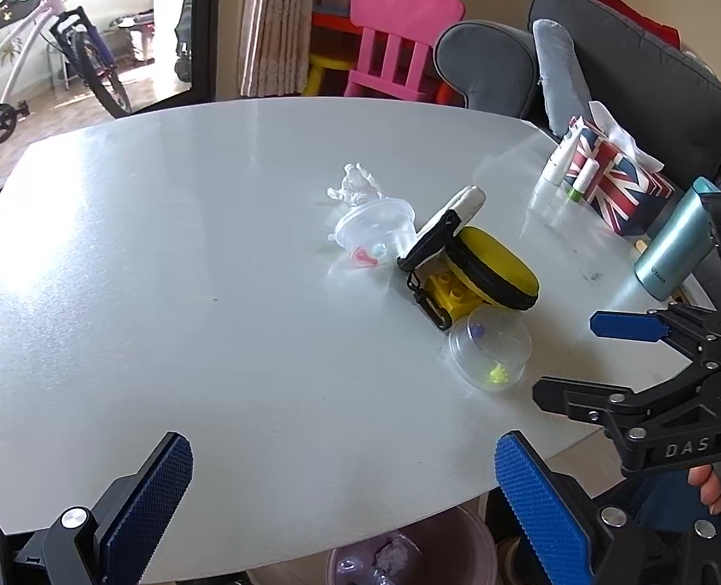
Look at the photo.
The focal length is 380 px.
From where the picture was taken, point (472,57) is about 66 cm away.
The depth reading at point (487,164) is 46 cm.
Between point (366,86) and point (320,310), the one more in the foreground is point (320,310).
